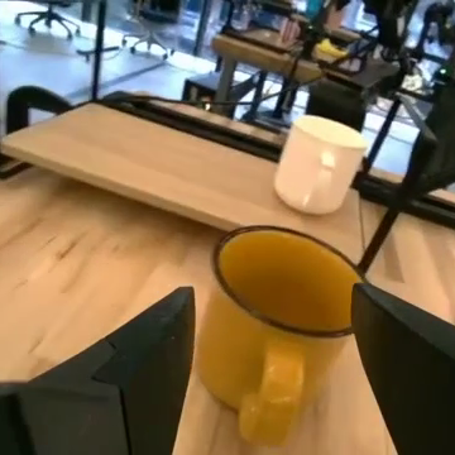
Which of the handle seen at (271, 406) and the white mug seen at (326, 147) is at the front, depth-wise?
The handle.
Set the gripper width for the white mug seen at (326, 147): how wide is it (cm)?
8.0 centimetres.
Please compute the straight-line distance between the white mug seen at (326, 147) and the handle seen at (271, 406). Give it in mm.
269 millimetres.
